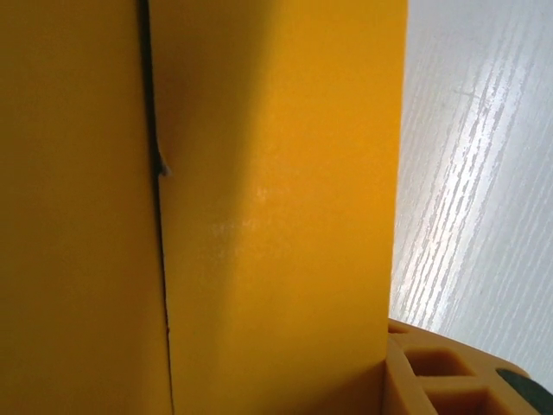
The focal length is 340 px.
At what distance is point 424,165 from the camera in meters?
0.153

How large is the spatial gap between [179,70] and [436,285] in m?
0.155

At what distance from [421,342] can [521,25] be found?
0.148 metres

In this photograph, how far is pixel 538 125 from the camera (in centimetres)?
14.9

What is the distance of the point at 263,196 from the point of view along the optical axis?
0.181ft

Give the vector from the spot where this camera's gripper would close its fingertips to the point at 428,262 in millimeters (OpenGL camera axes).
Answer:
(71, 9, -67)

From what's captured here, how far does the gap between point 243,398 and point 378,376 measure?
0.025m

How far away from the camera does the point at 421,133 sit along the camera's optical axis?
0.151m

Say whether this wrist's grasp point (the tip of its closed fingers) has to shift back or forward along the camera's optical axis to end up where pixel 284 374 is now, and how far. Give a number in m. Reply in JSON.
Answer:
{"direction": "back", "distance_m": 0.032}

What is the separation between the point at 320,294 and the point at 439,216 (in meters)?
0.120

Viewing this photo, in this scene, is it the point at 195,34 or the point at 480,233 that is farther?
the point at 480,233

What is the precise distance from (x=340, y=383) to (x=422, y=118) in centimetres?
12.6

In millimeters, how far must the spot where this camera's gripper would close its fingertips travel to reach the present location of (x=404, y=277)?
92

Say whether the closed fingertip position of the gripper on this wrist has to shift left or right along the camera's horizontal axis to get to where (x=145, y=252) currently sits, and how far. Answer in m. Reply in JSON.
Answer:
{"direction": "left", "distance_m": 0.023}

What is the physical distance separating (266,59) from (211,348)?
0.048m

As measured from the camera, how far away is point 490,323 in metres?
0.163

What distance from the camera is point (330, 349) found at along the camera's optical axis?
0.061 meters

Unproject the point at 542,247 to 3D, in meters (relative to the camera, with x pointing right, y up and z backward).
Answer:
(0.125, -0.019, -0.157)

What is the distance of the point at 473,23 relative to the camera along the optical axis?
0.144 metres

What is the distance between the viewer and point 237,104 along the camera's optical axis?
0.171 feet

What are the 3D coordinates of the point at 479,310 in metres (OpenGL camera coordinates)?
(0.099, -0.050, -0.162)

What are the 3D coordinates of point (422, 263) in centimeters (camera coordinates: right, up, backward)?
(7.1, -2.6, -16.0)

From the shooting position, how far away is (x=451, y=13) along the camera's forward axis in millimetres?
143

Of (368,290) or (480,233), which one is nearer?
(368,290)
